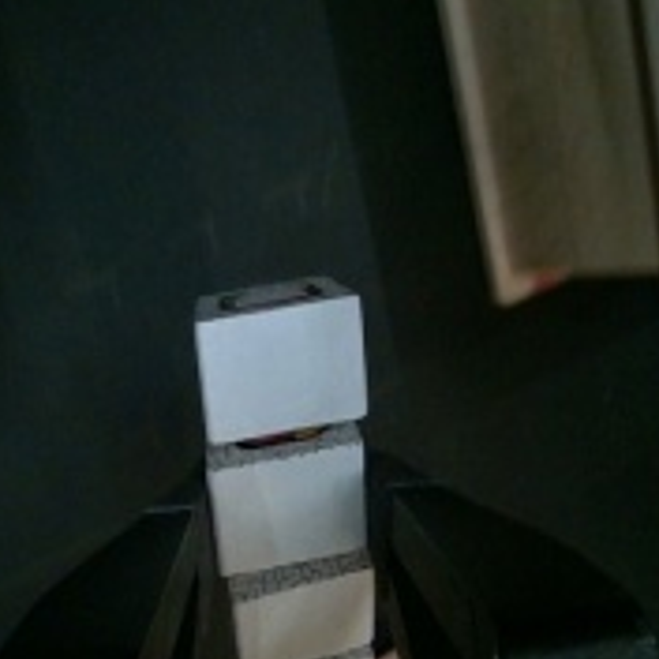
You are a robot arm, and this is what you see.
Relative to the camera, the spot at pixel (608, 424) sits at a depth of 294 mm.
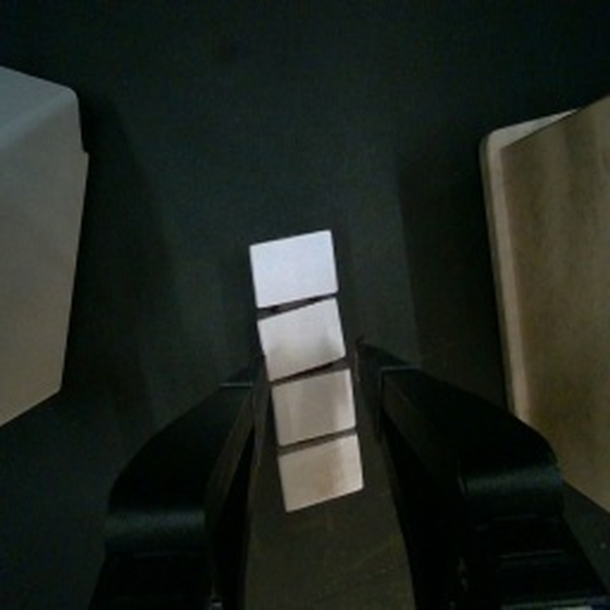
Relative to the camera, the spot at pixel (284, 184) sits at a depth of 200 mm.
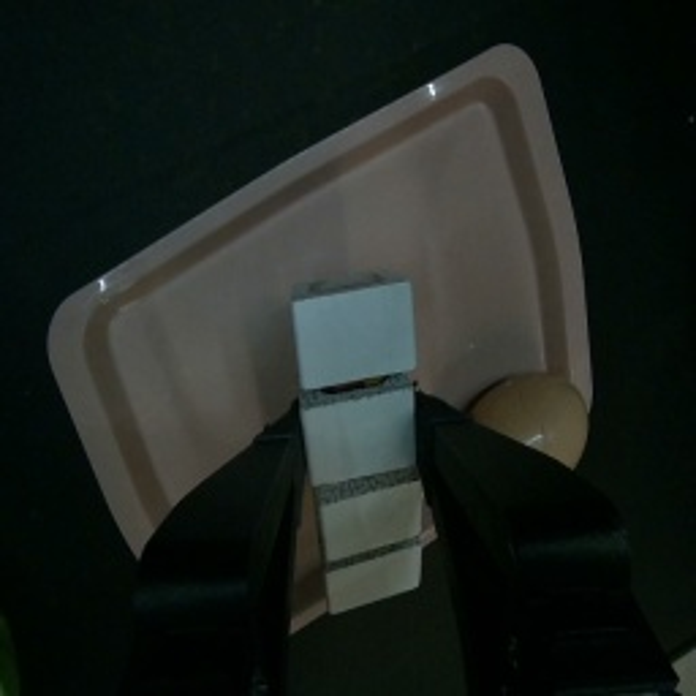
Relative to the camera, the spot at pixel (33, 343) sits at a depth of 171 mm.
